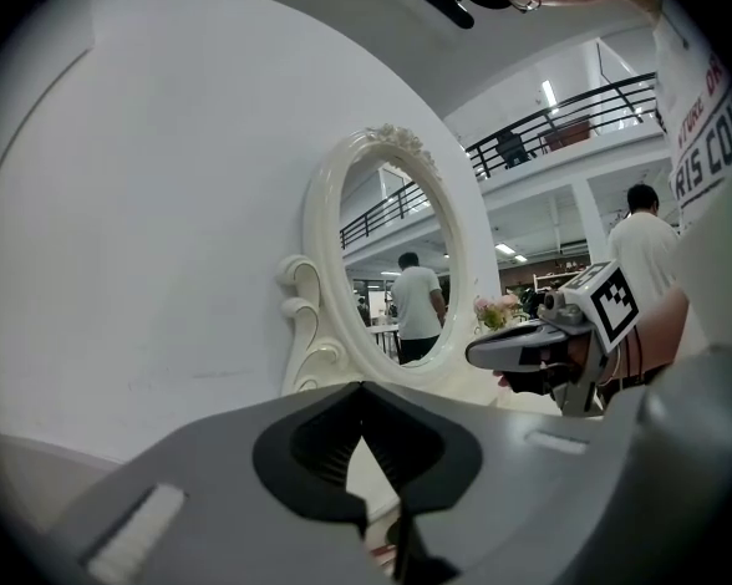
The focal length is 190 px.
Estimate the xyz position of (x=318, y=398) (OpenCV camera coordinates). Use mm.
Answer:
(-24, 53, 84)

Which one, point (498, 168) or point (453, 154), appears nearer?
point (453, 154)

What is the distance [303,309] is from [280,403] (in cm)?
19.0

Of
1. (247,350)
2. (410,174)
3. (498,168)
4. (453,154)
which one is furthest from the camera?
(498,168)

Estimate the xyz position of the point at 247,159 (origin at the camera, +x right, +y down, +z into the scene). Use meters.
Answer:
(-0.212, -0.237, 0.259)

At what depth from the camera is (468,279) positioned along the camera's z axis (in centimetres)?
57.6

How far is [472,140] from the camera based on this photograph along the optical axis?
120.15 inches

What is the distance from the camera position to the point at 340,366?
288mm

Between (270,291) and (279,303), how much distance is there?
0.073 ft

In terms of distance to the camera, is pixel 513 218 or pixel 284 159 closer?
pixel 284 159

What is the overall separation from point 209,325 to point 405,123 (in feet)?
2.83

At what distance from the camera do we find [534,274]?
3.65 m

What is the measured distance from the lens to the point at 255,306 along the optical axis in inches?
10.21

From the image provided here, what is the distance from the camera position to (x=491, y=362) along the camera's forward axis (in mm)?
167

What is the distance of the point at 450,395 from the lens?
1.461 ft

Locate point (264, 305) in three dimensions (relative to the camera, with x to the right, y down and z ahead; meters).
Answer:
(-0.156, 0.020, 0.267)

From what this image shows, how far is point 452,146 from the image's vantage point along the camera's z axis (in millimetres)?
834

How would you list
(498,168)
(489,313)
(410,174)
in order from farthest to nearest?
1. (498,168)
2. (489,313)
3. (410,174)

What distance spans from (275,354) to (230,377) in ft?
0.25

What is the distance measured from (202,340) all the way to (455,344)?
0.57 m

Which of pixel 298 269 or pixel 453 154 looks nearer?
pixel 298 269

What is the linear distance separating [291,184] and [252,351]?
297mm

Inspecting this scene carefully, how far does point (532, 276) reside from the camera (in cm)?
370.0
